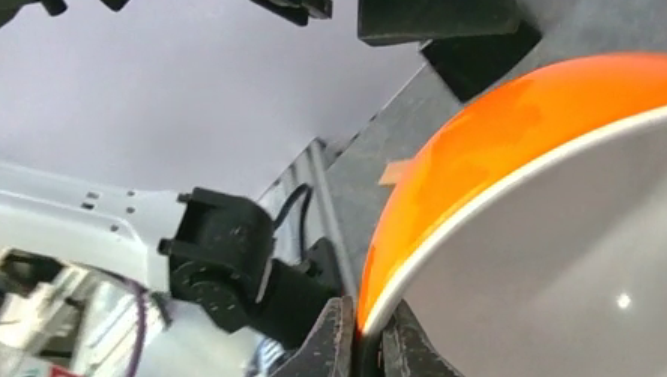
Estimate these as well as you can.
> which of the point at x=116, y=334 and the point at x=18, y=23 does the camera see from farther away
The point at x=116, y=334.
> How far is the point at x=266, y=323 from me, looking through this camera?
Approx. 51.7 centimeters.
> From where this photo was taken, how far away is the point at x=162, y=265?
Approx. 47.3 centimeters.
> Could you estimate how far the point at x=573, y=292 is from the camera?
Approx. 18.3 centimeters.
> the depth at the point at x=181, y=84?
Approx. 76.2 centimeters.
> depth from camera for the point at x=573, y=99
Approx. 11.1 centimeters.
